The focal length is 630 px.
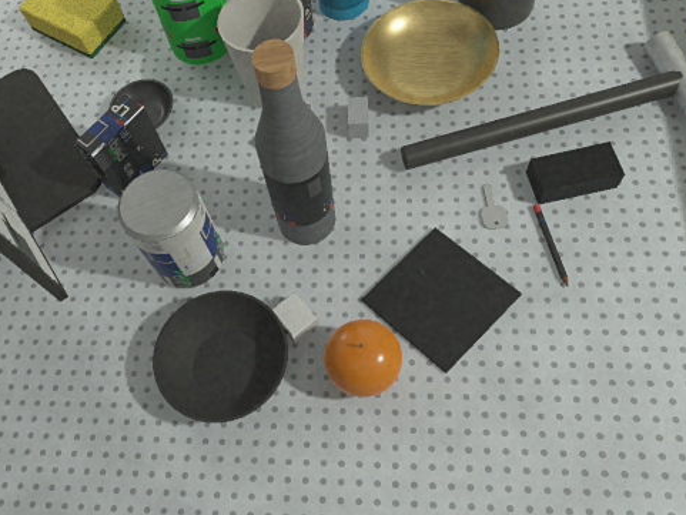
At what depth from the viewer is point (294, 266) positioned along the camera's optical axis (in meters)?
0.639

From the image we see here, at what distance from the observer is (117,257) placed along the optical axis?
65.5cm

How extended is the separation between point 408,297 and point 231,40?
1.078 feet

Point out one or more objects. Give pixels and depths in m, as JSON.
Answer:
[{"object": "bowl", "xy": [429, 52], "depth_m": 0.744}, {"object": "block", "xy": [358, 117], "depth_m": 0.684}, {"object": "box", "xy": [121, 144], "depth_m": 0.638}, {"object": "hammer", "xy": [584, 109], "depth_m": 0.673}]

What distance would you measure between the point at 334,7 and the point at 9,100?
0.402 m

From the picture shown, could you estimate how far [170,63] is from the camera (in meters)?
0.768

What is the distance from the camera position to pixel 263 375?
582 millimetres

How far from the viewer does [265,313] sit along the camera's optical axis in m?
0.587

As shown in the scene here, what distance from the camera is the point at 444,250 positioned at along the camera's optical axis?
633mm

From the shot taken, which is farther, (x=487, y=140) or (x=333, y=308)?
(x=487, y=140)

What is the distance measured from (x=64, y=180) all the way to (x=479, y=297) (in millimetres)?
461

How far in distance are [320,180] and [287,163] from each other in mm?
48

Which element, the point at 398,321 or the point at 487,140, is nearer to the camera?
the point at 398,321

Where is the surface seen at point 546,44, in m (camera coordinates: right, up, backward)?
(0.224, 0.233, -0.743)

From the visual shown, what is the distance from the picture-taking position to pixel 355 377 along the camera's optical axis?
529mm

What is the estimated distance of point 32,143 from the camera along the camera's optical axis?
28.17 inches

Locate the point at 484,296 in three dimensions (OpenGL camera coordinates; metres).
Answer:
(0.132, -0.037, -0.609)
